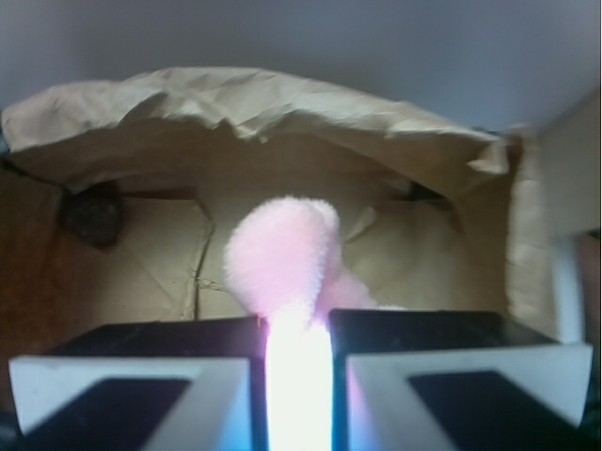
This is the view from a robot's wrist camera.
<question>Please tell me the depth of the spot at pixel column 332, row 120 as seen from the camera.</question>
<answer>Approximately 117 mm</answer>
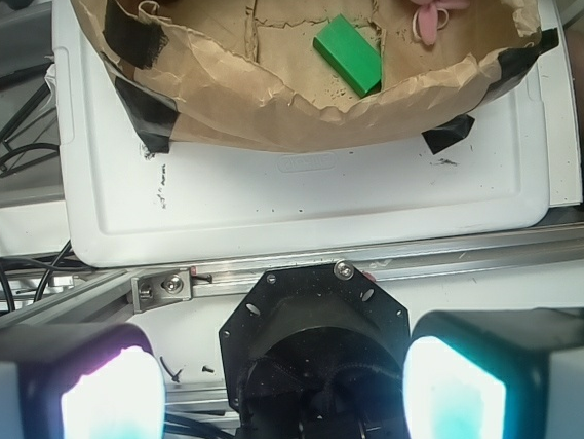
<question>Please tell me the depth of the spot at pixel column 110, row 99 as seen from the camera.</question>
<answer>Approximately 263 mm</answer>
